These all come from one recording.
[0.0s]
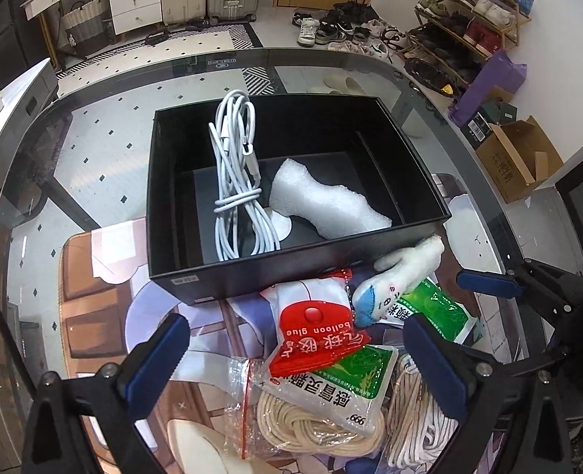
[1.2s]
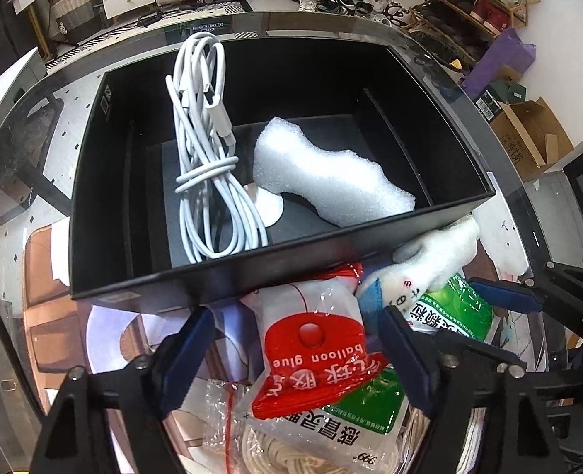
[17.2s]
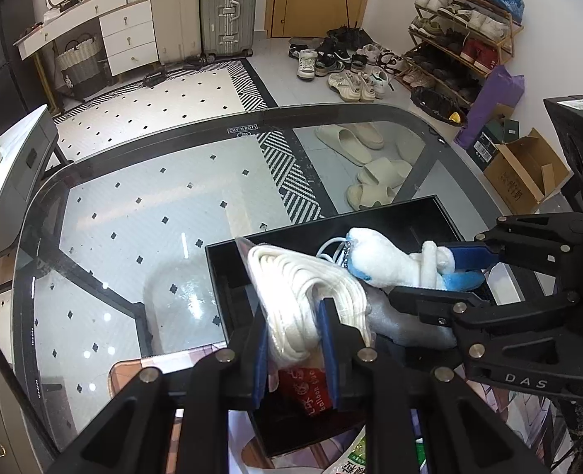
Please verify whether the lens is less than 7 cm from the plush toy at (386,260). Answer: No
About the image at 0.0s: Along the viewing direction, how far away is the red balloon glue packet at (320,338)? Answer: ~12.8 cm
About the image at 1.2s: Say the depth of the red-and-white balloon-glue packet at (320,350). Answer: ~9.4 cm
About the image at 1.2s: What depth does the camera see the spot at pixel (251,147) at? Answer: ~16.0 cm
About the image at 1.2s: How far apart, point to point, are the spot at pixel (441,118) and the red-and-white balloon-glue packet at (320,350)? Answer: ~12.6 cm
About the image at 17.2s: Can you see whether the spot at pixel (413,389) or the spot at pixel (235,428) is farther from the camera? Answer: The spot at pixel (235,428)
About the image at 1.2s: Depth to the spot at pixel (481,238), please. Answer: ~16.7 cm
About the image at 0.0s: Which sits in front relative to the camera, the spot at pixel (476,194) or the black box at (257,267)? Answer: The black box at (257,267)
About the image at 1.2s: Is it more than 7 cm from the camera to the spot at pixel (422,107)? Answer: Yes
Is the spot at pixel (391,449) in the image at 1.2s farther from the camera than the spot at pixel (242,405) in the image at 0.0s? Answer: No
